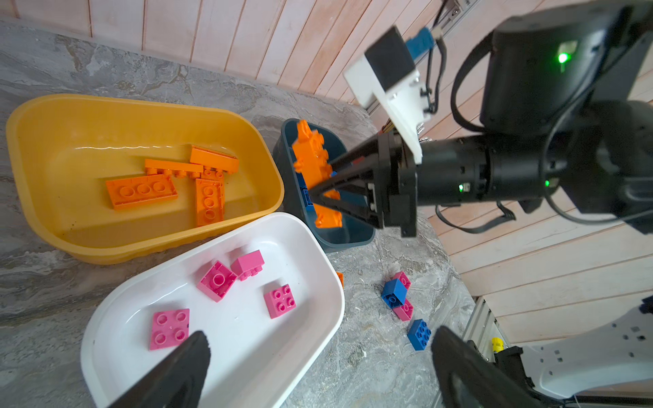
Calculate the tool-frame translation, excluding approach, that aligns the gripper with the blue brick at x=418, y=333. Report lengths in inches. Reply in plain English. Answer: To line the gripper up with the blue brick at x=418, y=333 in its own frame, it should move 7.7 inches to the right and 12.3 inches down.
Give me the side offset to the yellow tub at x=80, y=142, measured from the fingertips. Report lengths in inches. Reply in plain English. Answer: Relative to the jaws, the side-to-side position of the yellow tub at x=80, y=142 is 10.7 inches to the left.
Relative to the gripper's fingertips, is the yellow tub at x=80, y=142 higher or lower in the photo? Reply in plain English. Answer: In the photo, the yellow tub at x=80, y=142 appears higher than the gripper's fingertips.
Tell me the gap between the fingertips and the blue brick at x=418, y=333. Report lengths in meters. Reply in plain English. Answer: From the fingertips, the distance to the blue brick at x=418, y=333 comes to 0.436 meters.
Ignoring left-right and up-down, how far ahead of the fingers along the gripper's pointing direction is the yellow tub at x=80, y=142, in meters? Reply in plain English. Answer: The approach-axis offset between the TCP and the yellow tub at x=80, y=142 is 0.208 meters.
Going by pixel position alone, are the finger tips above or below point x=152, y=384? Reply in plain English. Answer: In the 2D image, the finger tips are above point x=152, y=384.
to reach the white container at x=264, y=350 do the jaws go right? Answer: Nope
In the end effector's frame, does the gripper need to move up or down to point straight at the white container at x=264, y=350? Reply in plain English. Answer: In the gripper's frame, pointing straight at the white container at x=264, y=350 requires the gripper to move down.
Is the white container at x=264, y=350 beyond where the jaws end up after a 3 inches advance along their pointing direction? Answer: Yep
